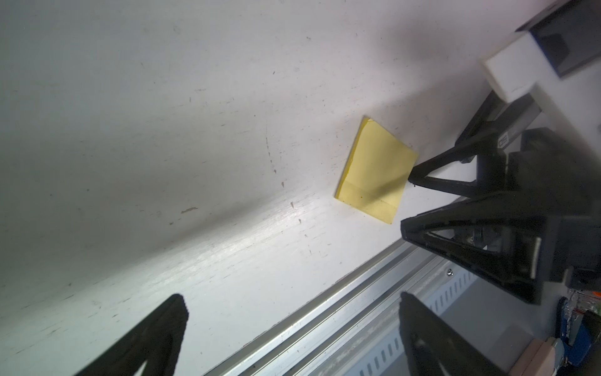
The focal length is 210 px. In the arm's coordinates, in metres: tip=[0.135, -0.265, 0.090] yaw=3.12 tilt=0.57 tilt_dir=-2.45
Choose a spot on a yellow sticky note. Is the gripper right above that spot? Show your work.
Yellow sticky note: at (380, 162)
Where the gripper would land: (253, 242)
Offset right in the picture ≈ 0.130 m
Offset up in the picture ≈ 0.059 m
Picture right, in the arm's axes = (cos(yaw), sin(yaw)) = (cos(3.12), sin(3.12)) = (-1.000, 0.022)
Picture up, in the arm's axes = (-sin(yaw), cos(yaw)) = (-0.022, -1.000)
Move = offset right × picture right + offset up × picture up = 0.130 × (-1.000, 0.022) + 0.059 × (-0.022, -1.000) = (-0.131, -0.056) m
New position = tip + move = (0.135, -0.265) + (-0.131, -0.056) = (0.004, -0.321) m
Length of the move = √((-0.131)² + (-0.056)²) = 0.142 m
Lined up (within 0.02 m)? 0.142 ≥ 0.02, so no
